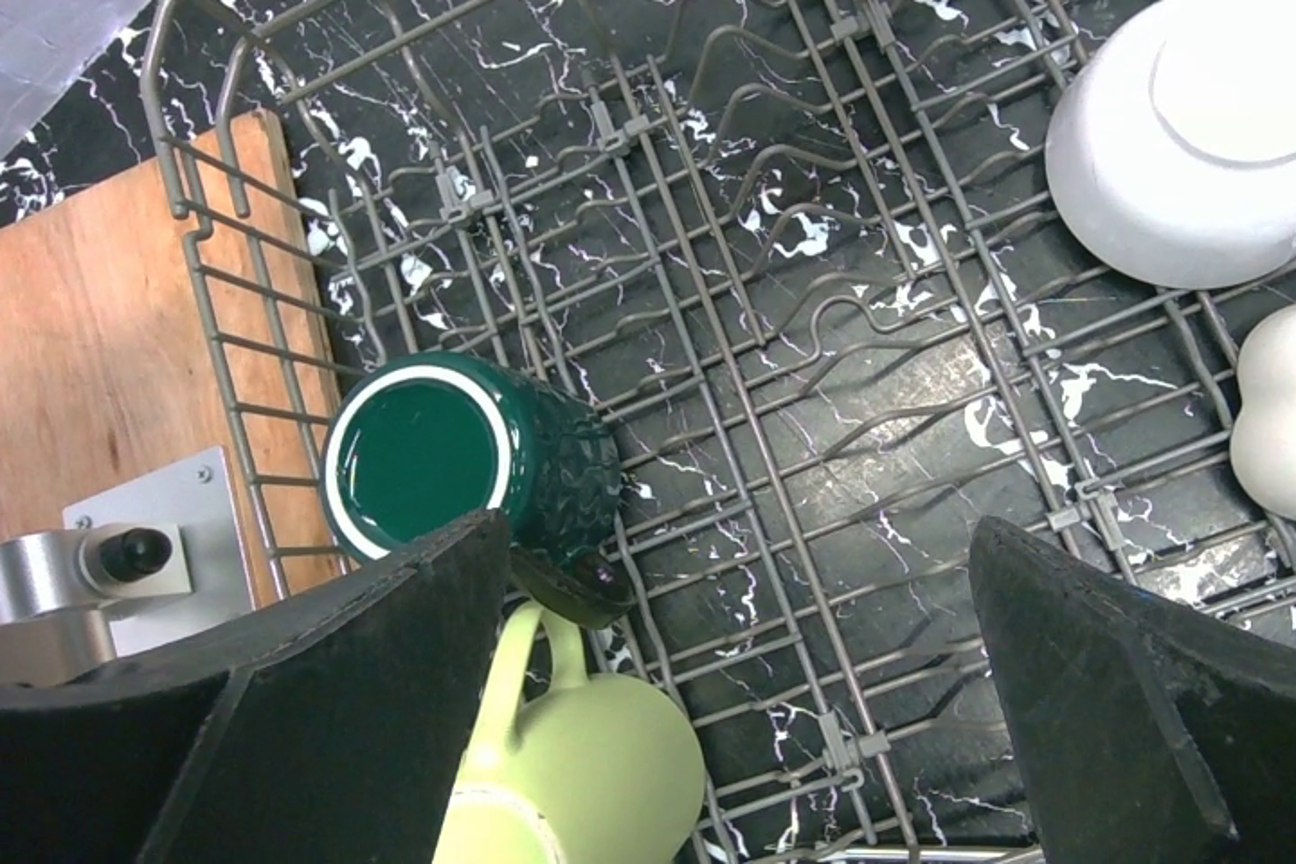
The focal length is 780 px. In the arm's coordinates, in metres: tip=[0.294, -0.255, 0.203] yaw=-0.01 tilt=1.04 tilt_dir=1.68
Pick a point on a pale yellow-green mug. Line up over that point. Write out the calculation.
Pale yellow-green mug: pixel (580, 782)
Spot straight below the gripper: (830, 545)
Offset right in the image ≈ -0.071 m
Offset up in the image ≈ -0.076 m
Image right, in the arm's axes = (cos(yaw), sin(yaw)) = (cos(-0.01), sin(-0.01)) = (1.000, -0.010)
Image up, in the arm's axes = (-sin(yaw), cos(yaw)) = (0.010, 1.000)
Move = offset right × image right + offset up × image up = -0.071 × (1.000, -0.010) + (-0.076) × (0.010, 1.000) = (-0.072, -0.075) m
Goal = tip + move = (0.294, -0.255) + (-0.072, -0.075) = (0.222, -0.330) m
Distance to move = √((-0.072)² + (-0.075)²) = 0.104 m
Lined up before the move (within 0.02 m)? 0.104 ≥ 0.02, so no
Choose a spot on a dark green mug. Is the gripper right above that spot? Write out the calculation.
Dark green mug: pixel (458, 440)
Spot straight below the gripper: (830, 545)
Offset right in the image ≈ -0.116 m
Offset up in the image ≈ 0.034 m
Image right, in the arm's axes = (cos(yaw), sin(yaw)) = (cos(-0.01), sin(-0.01)) = (1.000, -0.010)
Image up, in the arm's axes = (-sin(yaw), cos(yaw)) = (0.010, 1.000)
Move = offset right × image right + offset up × image up = -0.116 × (1.000, -0.010) + 0.034 × (0.010, 1.000) = (-0.116, 0.035) m
Goal = tip + move = (0.294, -0.255) + (-0.116, 0.035) = (0.178, -0.220) m
Distance to move = √((-0.116)² + 0.035²) = 0.121 m
Lined up (within 0.02 m)? 0.121 ≥ 0.02, so no
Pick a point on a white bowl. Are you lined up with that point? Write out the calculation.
White bowl: pixel (1210, 139)
Spot straight below the gripper: (830, 545)
Offset right in the image ≈ 0.135 m
Offset up in the image ≈ 0.130 m
Image right, in the arm's axes = (cos(yaw), sin(yaw)) = (cos(-0.01), sin(-0.01)) = (1.000, -0.010)
Image up, in the arm's axes = (-sin(yaw), cos(yaw)) = (0.010, 1.000)
Move = offset right × image right + offset up × image up = 0.135 × (1.000, -0.010) + 0.130 × (0.010, 1.000) = (0.136, 0.129) m
Goal = tip + move = (0.294, -0.255) + (0.136, 0.129) = (0.430, -0.126) m
Distance to move = √(0.136² + 0.129²) = 0.187 m
Lined up (within 0.02 m)? 0.187 ≥ 0.02, so no
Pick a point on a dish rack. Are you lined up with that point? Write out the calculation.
Dish rack: pixel (733, 233)
Spot straight below the gripper: (830, 545)
Offset right in the image ≈ -0.040 m
Offset up in the image ≈ 0.140 m
Image right, in the arm's axes = (cos(yaw), sin(yaw)) = (cos(-0.01), sin(-0.01)) = (1.000, -0.010)
Image up, in the arm's axes = (-sin(yaw), cos(yaw)) = (0.010, 1.000)
Move = offset right × image right + offset up × image up = -0.040 × (1.000, -0.010) + 0.140 × (0.010, 1.000) = (-0.039, 0.140) m
Goal = tip + move = (0.294, -0.255) + (-0.039, 0.140) = (0.255, -0.115) m
Distance to move = √((-0.039)² + 0.140²) = 0.145 m
Lined up (within 0.02 m)? 0.145 ≥ 0.02, so no
